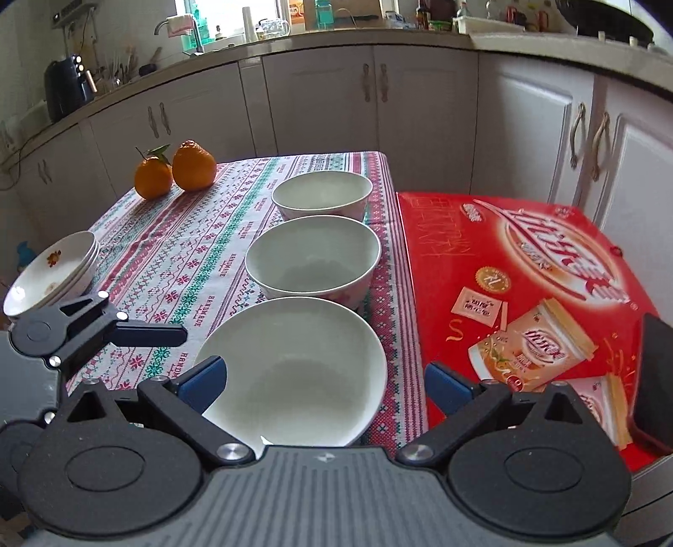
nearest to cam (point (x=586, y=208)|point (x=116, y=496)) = Point (x=116, y=496).
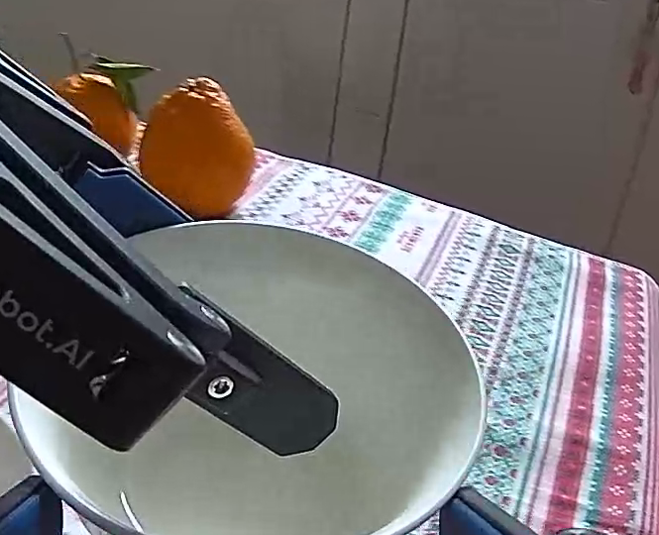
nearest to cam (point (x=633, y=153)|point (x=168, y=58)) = Point (x=633, y=153).
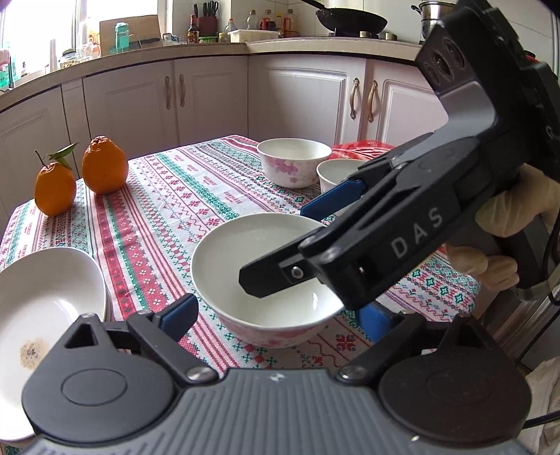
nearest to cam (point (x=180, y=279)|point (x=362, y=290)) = Point (x=362, y=290).
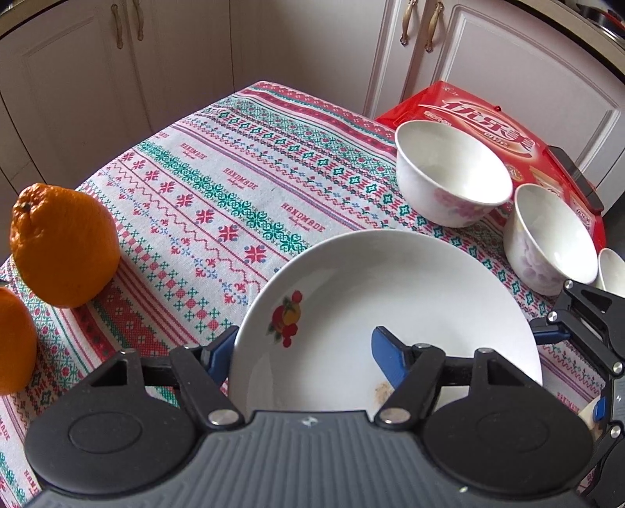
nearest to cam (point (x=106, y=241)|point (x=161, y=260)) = Point (x=106, y=241).
